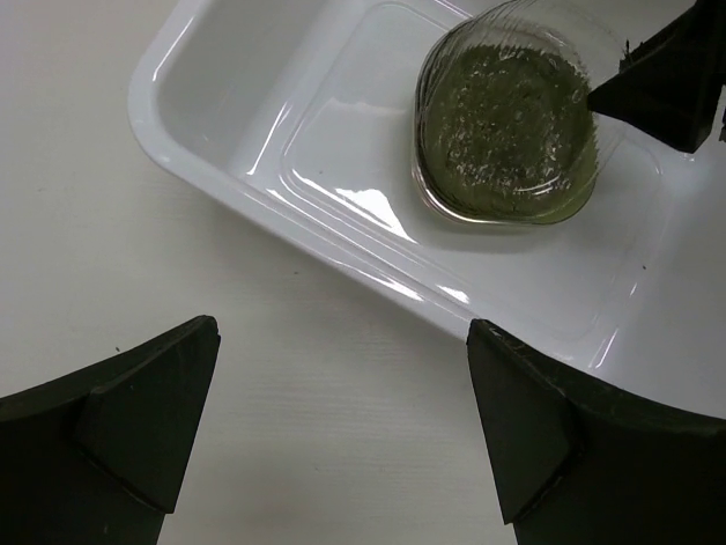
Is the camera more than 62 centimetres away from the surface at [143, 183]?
Nope
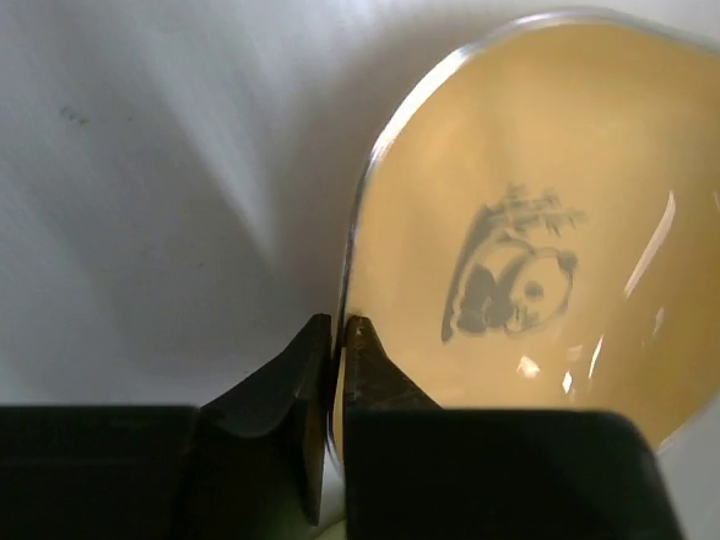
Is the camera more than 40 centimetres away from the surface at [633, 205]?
Nope
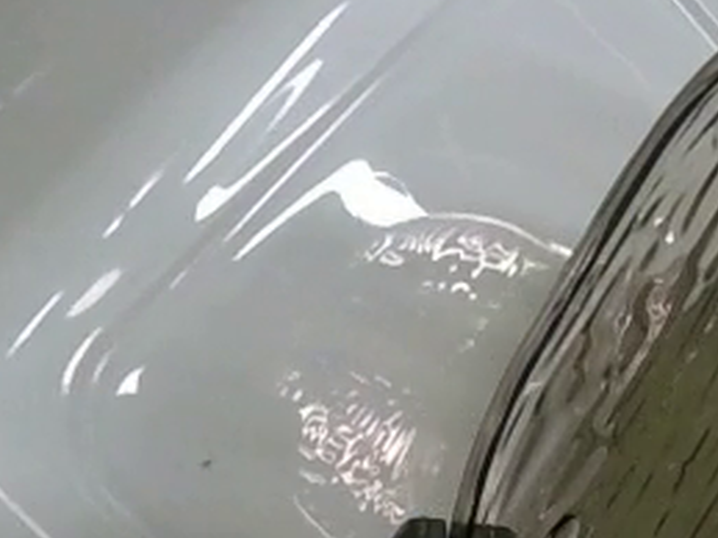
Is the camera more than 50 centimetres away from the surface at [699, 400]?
Nope
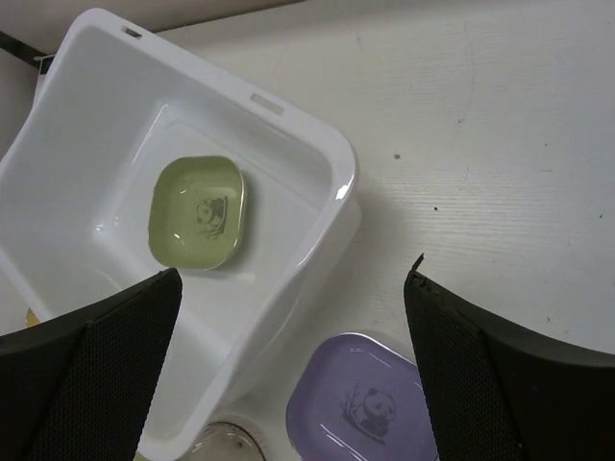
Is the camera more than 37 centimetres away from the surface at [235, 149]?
Yep
